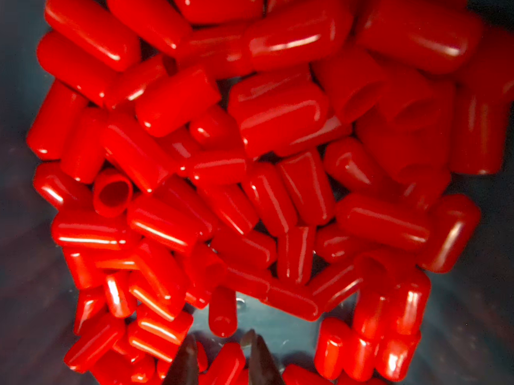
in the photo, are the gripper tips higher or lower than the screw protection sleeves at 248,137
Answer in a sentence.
The gripper tips are lower in the photo.
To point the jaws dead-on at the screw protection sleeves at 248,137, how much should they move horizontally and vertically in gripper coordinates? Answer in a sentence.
Aligning the claw with the screw protection sleeves at 248,137 in the gripper frame takes 0.7 centimeters right and 7.1 centimeters up.
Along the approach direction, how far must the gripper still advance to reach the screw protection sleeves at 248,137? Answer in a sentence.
Ignoring sideways offset, the screw protection sleeves at 248,137 is ahead of the fingertips along the gripper's axis by 0.8 centimeters.
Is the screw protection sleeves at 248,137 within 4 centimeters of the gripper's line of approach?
no
